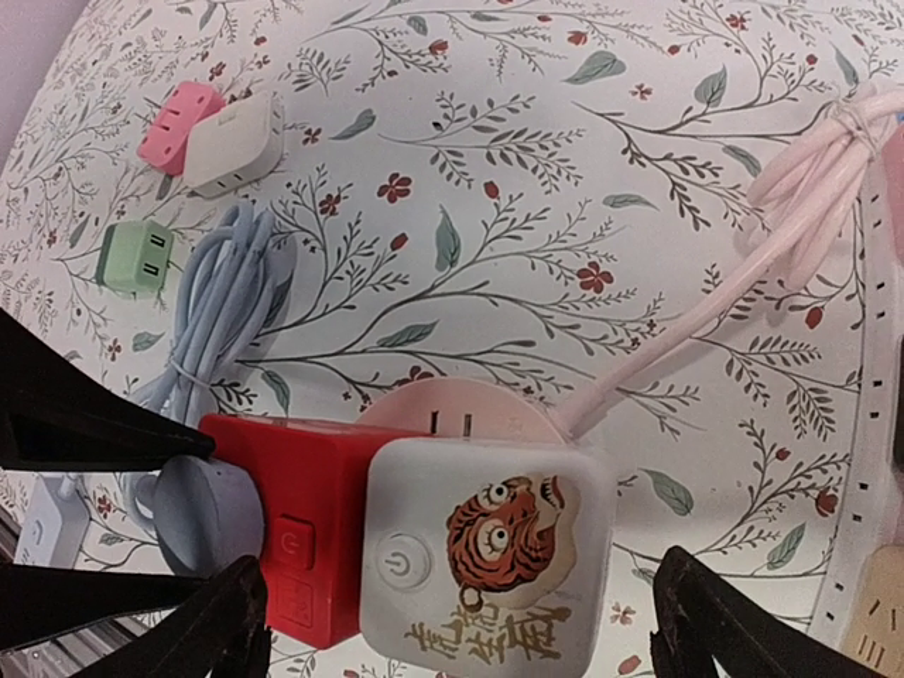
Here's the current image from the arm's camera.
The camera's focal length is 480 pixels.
Approaching the green adapter: gripper down or up in the image? up
Moving forward 40 cm, would the gripper's fingertips stop short of the green adapter? No.
Keeping the glossy red square socket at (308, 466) where it is, which way must the green adapter be moved to reach it, right or left? right
So to get the green adapter to the glossy red square socket, are we moving it closer to the camera or farther from the camera? closer
Answer up or down. In the frame, which way is the green adapter from the glossy red square socket? up
